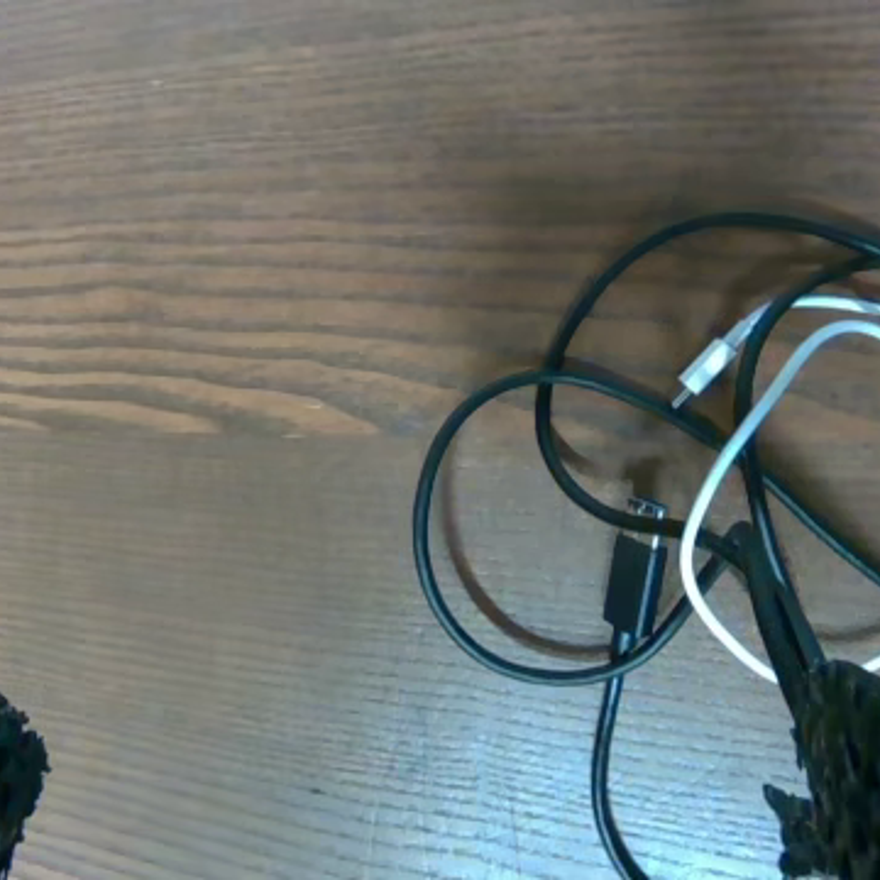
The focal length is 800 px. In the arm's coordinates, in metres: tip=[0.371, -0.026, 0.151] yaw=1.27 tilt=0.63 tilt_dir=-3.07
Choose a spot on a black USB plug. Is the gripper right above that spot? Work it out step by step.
Black USB plug: pixel (639, 553)
Spot straight below the gripper: (529, 615)
Error right in the picture ~ 0.033 m
Error up in the picture ~ 0.020 m
Picture right, in the arm's axes = (cos(yaw), sin(yaw)) = (cos(1.27), sin(1.27)) = (0.296, 0.955)
Picture up, in the arm's axes = (-sin(yaw), cos(yaw)) = (-0.955, 0.296)
Move = error right * picture right + error up * picture up = 0.033 * (0.296, 0.955) + 0.020 * (-0.955, 0.296) = (-0.009, 0.037) m
Goal = tip + move = (0.371, -0.026) + (-0.009, 0.037) = (0.362, 0.011) m
Length of the move = sqrt((-0.009)**2 + 0.037**2) = 0.038 m
Lined up (within 0.02 m)? 0.038 >= 0.02, so no
